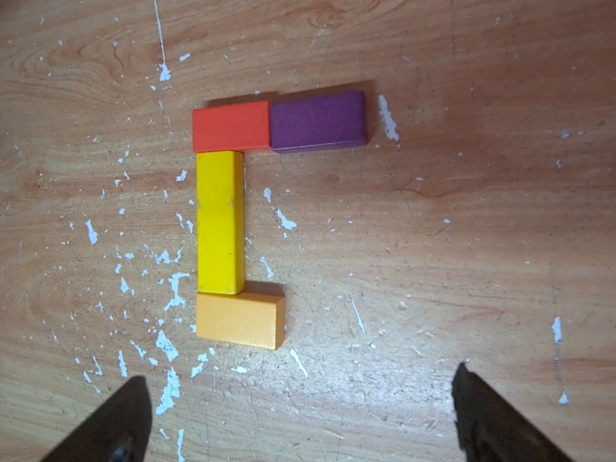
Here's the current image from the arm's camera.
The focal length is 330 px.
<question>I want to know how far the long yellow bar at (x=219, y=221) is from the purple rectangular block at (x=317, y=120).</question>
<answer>roughly 91 mm</answer>
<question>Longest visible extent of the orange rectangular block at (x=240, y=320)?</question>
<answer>It measures roughly 64 mm.</answer>
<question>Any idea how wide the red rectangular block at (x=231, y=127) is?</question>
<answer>That'd be about 29 mm.</answer>
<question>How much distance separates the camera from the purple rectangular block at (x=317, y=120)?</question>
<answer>Approximately 203 mm.</answer>
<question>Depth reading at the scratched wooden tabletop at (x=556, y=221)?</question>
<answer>Around 174 mm.</answer>
